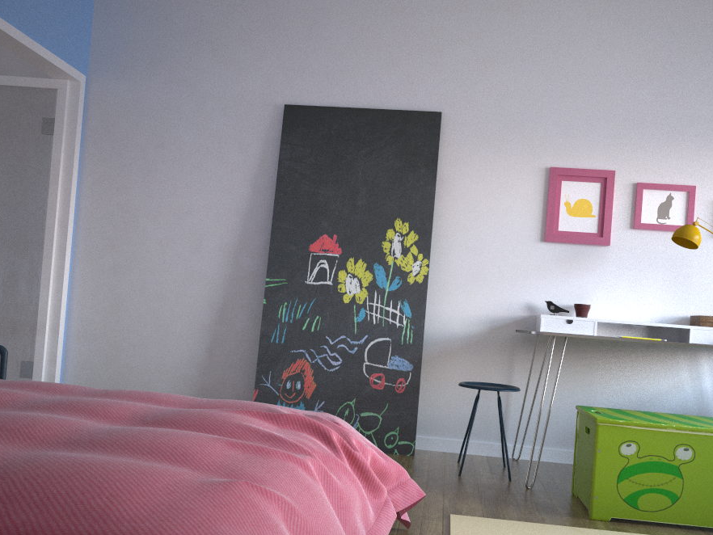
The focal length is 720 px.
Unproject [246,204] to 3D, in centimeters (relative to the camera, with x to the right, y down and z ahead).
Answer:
(-67, -38, 445)

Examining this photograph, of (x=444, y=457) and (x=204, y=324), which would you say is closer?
(x=444, y=457)

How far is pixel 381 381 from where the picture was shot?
4063 millimetres

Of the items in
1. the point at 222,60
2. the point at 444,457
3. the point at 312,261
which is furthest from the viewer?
the point at 222,60

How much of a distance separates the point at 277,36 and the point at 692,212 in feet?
8.81

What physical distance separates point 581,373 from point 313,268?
168cm

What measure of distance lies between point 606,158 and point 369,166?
1.39 meters

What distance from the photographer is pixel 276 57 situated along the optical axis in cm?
449

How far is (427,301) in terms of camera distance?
4255 millimetres

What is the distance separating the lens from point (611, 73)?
13.9 ft

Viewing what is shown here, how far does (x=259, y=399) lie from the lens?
163 inches

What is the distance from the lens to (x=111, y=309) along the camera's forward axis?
4.50 m

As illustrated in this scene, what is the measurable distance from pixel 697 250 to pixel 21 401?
11.8ft

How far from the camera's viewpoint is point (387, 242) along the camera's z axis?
13.8 feet

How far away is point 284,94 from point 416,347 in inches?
68.9

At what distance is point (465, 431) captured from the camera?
13.7 feet

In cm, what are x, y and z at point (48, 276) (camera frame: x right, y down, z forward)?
(-189, 6, 444)

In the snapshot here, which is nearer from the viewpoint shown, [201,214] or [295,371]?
[295,371]

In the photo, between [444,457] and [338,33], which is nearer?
[444,457]

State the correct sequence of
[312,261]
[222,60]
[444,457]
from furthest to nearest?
[222,60], [312,261], [444,457]

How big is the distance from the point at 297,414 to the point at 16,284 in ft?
9.88

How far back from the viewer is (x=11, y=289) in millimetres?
4463

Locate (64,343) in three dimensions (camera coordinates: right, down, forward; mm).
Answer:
(-1829, 481, 4522)
